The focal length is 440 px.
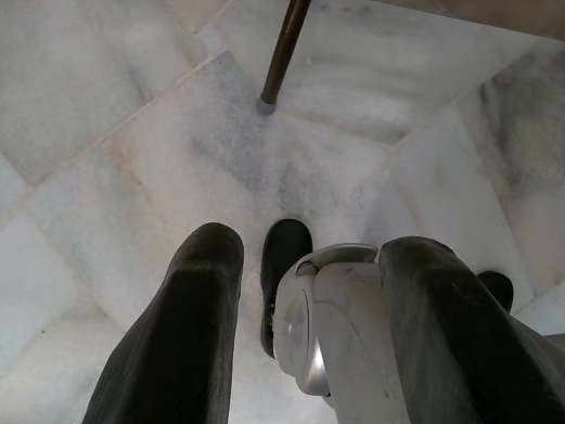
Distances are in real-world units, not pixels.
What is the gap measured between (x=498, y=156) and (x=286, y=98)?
0.322 m

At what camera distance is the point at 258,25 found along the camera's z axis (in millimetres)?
625

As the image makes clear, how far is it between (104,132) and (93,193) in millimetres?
86

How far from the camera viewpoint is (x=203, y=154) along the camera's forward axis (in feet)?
2.053

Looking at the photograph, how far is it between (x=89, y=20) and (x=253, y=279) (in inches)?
16.77

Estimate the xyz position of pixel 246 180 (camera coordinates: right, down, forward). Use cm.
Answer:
(-5.1, -4.4, 63.0)

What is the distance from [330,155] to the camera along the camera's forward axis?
637 millimetres

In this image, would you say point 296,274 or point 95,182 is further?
point 95,182

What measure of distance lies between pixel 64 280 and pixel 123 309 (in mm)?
92

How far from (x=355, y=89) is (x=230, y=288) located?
0.602 m

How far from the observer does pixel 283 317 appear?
346 mm

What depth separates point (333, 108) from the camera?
25.05 inches

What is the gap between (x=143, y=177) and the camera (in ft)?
2.041

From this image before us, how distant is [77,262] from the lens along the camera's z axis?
61.9cm

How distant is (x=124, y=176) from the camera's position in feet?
2.037

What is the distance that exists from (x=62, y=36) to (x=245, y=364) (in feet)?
1.729

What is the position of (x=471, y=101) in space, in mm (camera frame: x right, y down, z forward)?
(275, -161, 650)

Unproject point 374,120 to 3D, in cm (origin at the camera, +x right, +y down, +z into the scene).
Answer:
(13.2, -13.1, 64.1)

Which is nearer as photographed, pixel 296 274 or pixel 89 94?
pixel 296 274

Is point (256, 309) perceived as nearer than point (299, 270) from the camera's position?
No

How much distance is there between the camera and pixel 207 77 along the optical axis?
624 mm
